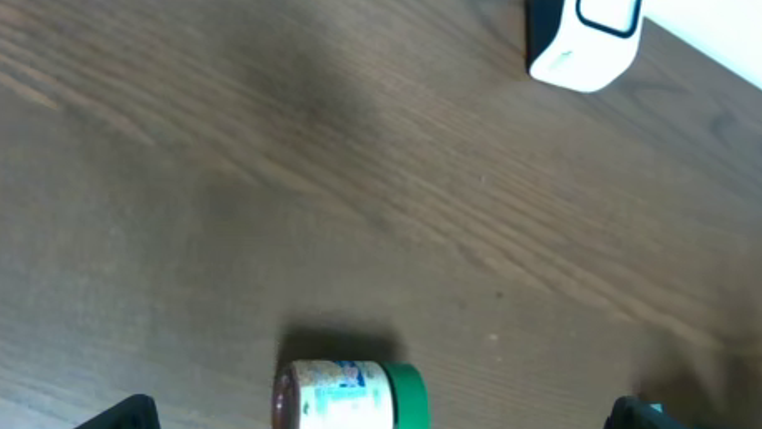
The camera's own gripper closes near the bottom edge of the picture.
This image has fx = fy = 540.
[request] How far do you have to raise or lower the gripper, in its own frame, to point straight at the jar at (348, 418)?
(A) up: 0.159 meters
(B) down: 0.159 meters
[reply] B
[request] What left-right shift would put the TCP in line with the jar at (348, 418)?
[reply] Left: 0.017 meters.
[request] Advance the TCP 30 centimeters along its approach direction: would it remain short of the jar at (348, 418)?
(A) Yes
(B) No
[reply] B
